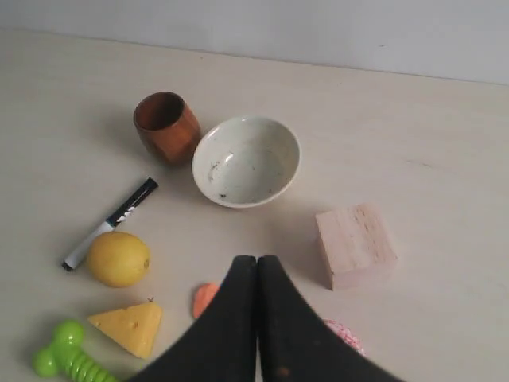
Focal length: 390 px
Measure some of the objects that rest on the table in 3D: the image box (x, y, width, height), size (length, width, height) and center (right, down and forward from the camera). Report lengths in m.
pink block: [316, 203, 81, 87]; [0.064, 0.063, 0.062]; [0.098, 0.060, 0.400] m
yellow lemon: [87, 232, 63, 55]; [0.059, 0.052, 0.058]; [-0.143, 0.081, 0.439] m
white bowl: [192, 116, 109, 92]; [0.124, 0.102, 0.049]; [-0.006, -0.033, 0.482] m

